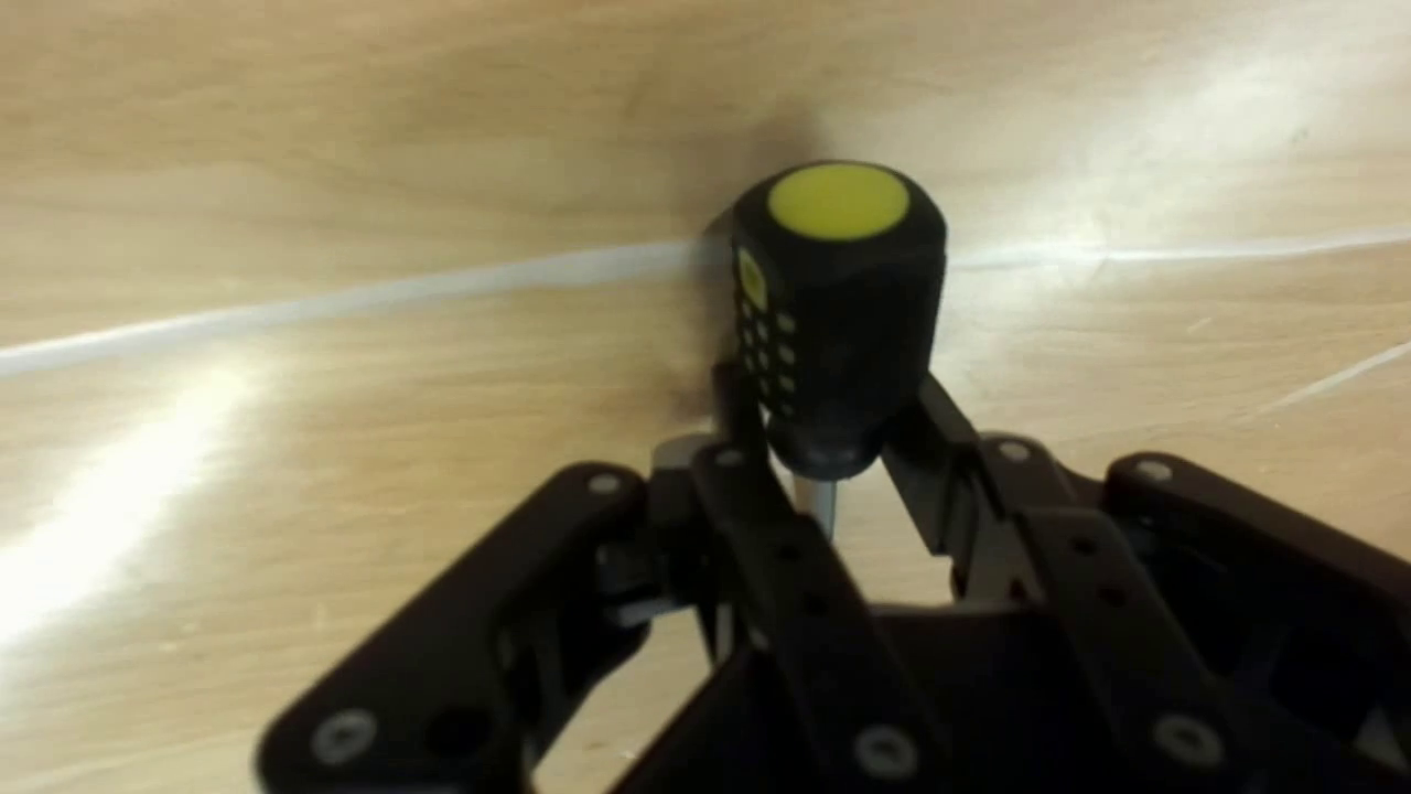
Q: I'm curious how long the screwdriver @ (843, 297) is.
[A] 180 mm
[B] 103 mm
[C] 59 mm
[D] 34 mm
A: [C] 59 mm
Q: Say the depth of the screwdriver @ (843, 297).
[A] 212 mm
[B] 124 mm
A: [B] 124 mm
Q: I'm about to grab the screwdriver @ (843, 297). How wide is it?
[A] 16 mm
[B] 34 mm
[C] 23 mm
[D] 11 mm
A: [B] 34 mm
